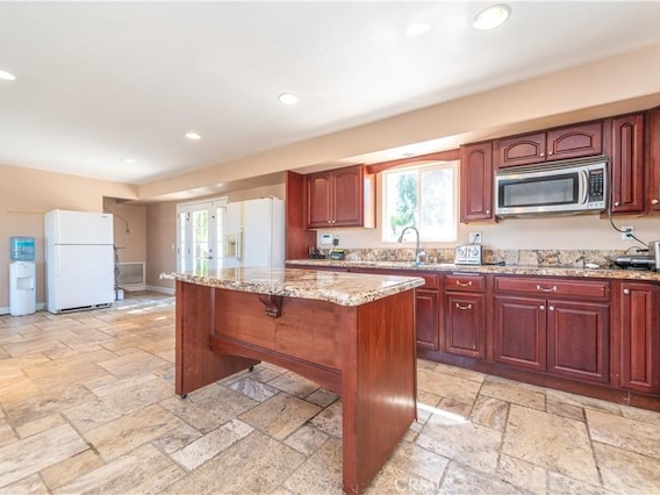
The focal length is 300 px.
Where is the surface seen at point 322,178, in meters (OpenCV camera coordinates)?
(-0.09, -0.95, 4.17)

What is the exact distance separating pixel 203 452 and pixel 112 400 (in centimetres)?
107

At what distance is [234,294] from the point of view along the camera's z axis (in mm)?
2225

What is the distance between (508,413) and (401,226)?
7.64 ft

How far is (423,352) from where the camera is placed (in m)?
3.01

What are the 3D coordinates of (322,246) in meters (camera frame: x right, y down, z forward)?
(-0.10, -0.01, 4.55)

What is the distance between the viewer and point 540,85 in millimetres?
2318

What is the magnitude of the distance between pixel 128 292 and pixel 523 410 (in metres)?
8.14

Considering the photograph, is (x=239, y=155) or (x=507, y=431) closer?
(x=507, y=431)

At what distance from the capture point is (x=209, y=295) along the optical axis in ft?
7.90

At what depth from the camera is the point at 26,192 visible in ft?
17.3

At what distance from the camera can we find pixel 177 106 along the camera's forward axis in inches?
119

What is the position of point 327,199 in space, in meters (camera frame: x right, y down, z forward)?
(-0.03, -0.66, 4.12)

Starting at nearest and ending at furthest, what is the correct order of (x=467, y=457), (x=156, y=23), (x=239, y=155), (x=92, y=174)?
(x=467, y=457) → (x=156, y=23) → (x=239, y=155) → (x=92, y=174)

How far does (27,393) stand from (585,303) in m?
4.23

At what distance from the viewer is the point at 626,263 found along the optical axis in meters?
2.28

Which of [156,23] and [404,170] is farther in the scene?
[404,170]

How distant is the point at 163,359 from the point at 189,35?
280 centimetres

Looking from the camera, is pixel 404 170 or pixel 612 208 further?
pixel 404 170

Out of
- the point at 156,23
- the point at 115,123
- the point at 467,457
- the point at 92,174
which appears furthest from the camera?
the point at 92,174

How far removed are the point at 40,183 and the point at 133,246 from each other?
99.0 inches

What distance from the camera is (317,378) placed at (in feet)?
5.46

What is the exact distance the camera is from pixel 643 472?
1451 millimetres
